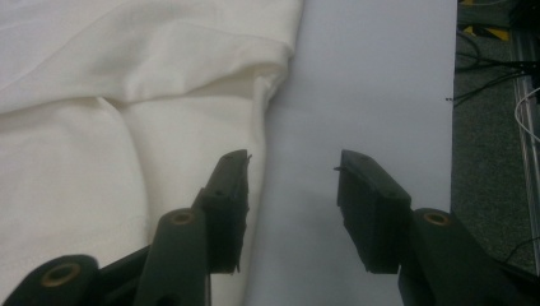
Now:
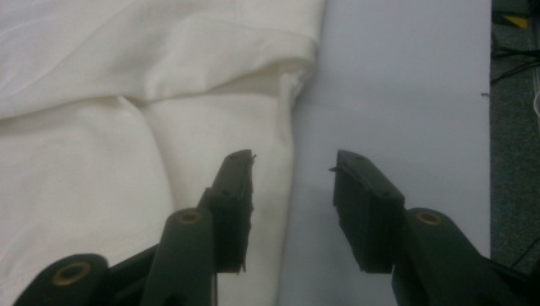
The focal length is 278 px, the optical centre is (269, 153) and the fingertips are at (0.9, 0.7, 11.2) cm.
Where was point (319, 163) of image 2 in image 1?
[291, 164]
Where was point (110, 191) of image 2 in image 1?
[86, 189]
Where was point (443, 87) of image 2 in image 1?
[410, 92]
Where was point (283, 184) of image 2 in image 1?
[255, 184]
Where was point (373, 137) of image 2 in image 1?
[344, 138]
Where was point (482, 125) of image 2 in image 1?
[444, 128]
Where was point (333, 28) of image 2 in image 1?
[306, 35]
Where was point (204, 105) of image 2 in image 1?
[182, 106]
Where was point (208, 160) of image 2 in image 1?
[183, 159]
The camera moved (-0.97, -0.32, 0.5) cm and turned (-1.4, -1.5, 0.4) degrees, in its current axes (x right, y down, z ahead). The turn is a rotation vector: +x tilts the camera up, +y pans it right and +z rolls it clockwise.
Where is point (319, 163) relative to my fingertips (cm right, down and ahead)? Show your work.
Same point in image 1: (291, 164)
Lens distortion: small
Corrected for the turn = (291, 164) rotated by (1.4, 1.5, -0.4) degrees = (298, 157)
Shift in x = 298 − 319 = -21 px
Pixels from centre = 298 − 269 = 29 px
Depth = (focal length × move right − pixels from centre × move ahead) / shift = (278 × (-0.97) − 29 × 0.5) / (-21) = (-269.66 − 14.5) / (-21) = -284.16 / (-21) = 13.5 cm
Right of the camera = (x − centre x) × depth / focal length = (319 − 269) × 13.5 / 278 = 2.4 cm
Down from the camera = (y − centre y) × depth / focal length = (163 − 153) × 13.5 / 278 = 0.5 cm
From the fingertips = (right, down, depth) − fingertips = (2.4, 0.5, 13.5) − (0.9, 0.7, 11.2) = (1.5, -0.2, 2.3) cm
If I closed now, would that point be between the fingertips? no
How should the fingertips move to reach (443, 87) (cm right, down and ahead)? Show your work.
Same point in image 1: (410, 92)
Lens distortion: small, but the parallax is too slight for a reliable depth
Depth ≈ 13.9 cm
Right of the camera = (x − centre x) × depth / focal length = (443 − 269) × 13.9 / 278 = 8.7 cm
Down from the camera = (y − centre y) × depth / focal length = (87 − 153) × 13.9 / 278 = -3.3 cm
From the fingertips = (right, down, depth) − fingertips = (8.7, -3.3, 13.9) − (0.9, 0.7, 11.2) = (7.8, -4.0, 2.7) cm
If I closed now, would that point be between the fingertips? no
